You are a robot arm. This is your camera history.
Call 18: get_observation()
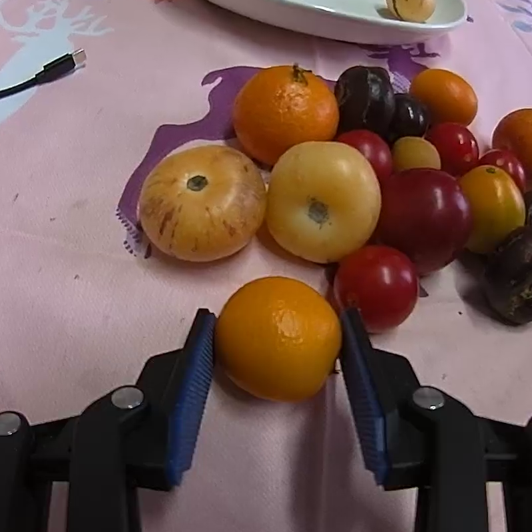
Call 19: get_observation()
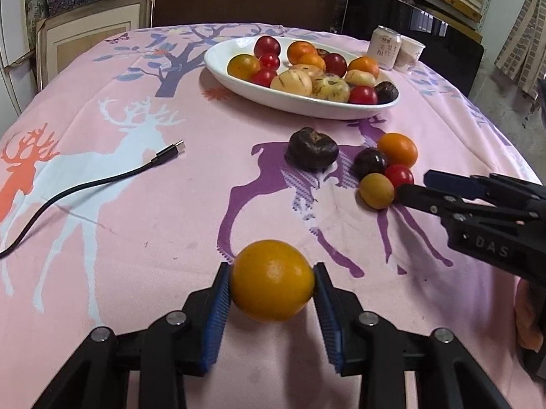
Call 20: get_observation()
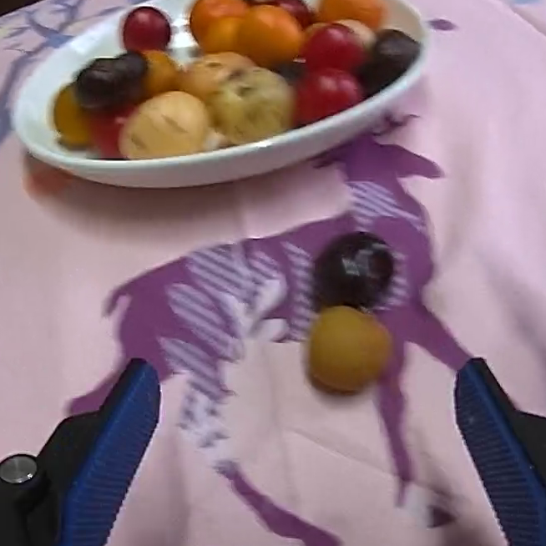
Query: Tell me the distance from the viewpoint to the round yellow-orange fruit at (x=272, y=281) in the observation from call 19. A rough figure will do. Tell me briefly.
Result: Depth: 4 inches.
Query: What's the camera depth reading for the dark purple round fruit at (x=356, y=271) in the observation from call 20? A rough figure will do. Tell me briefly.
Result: 7 inches from the camera.
